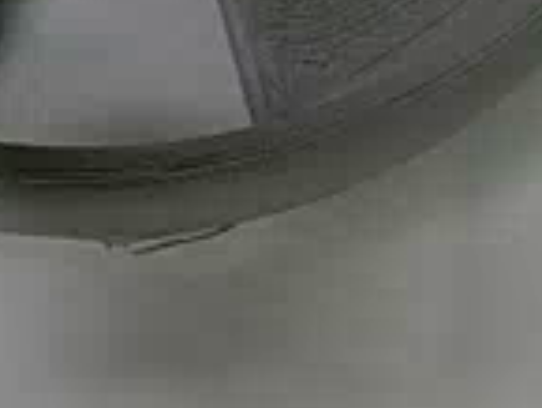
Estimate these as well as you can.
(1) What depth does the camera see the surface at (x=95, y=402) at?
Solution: 20.1 cm
